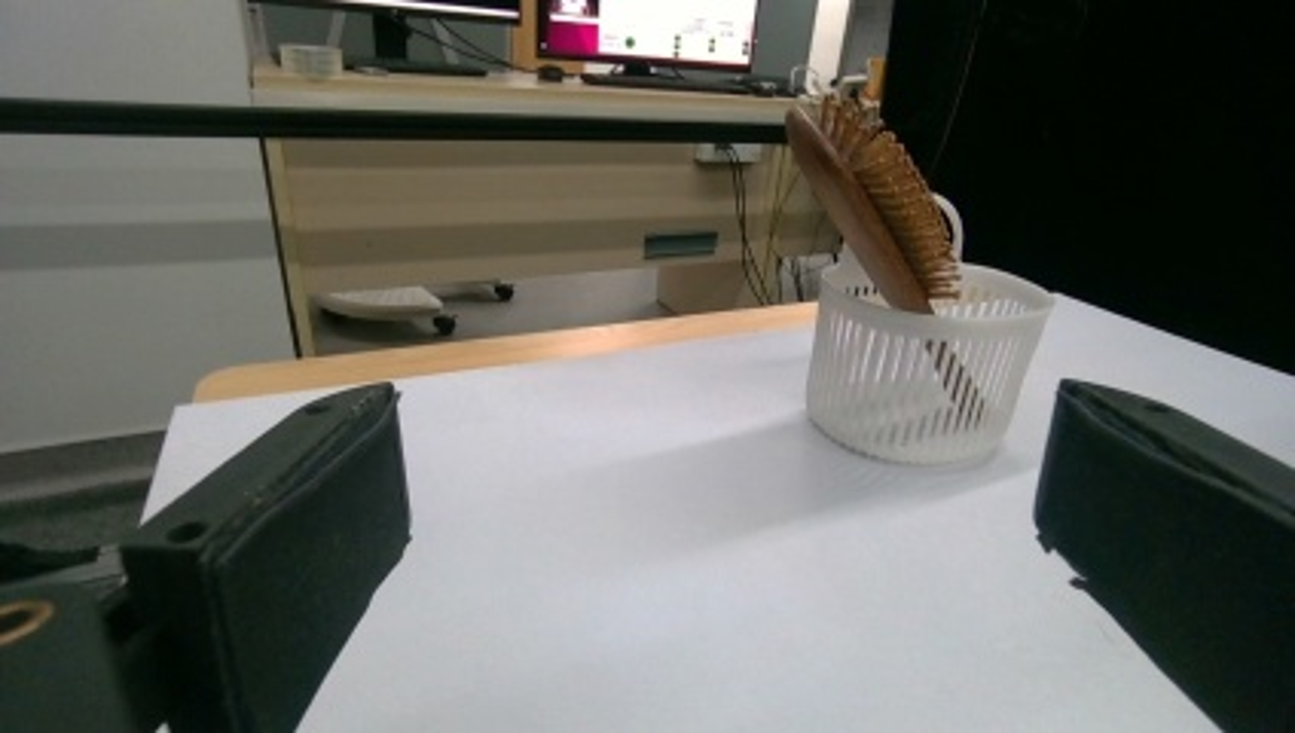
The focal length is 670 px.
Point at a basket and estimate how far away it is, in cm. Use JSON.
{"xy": [914, 374], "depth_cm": 35.1}
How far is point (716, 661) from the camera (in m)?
0.248
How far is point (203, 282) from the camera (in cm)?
123.2
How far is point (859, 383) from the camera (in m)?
0.369
